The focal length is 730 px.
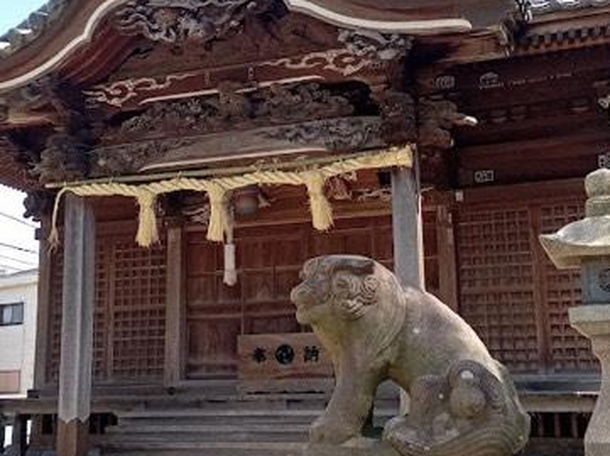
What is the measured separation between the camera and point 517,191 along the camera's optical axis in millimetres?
9391

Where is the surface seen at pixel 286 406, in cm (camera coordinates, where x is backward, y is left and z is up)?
(-946, 24, -233)

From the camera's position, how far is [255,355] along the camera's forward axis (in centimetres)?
1013

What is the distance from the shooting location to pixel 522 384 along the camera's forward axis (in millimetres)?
8897

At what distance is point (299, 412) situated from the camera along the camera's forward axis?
879cm

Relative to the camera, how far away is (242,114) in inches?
333

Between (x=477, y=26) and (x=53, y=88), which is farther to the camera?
(x=53, y=88)

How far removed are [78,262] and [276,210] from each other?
3067 millimetres

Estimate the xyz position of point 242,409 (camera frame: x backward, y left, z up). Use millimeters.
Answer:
(-9254, 799, -2319)

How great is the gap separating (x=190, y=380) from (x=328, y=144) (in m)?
4.48

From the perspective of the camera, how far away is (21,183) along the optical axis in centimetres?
1214

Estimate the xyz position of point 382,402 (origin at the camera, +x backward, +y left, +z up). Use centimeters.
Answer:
(-876, -94, -211)

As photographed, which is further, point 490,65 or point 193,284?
point 193,284

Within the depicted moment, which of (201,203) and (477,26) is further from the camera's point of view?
(201,203)

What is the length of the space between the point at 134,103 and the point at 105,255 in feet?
10.9

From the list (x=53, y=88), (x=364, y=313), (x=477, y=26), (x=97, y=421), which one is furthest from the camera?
(x=97, y=421)

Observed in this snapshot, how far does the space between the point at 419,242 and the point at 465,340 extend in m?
4.55

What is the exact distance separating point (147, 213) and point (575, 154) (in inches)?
212

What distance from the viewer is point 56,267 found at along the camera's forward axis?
37.2 feet

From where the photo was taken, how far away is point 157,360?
10.9 meters

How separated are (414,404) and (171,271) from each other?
828 centimetres

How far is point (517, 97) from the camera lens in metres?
9.14

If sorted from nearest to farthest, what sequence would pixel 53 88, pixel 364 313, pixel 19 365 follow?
pixel 364 313, pixel 53 88, pixel 19 365
